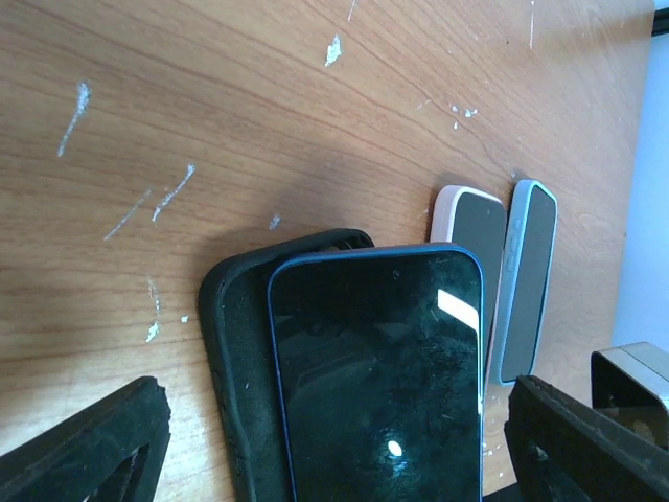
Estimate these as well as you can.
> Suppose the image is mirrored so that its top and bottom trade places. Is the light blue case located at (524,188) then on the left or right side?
right
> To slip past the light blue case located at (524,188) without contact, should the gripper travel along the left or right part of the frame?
left
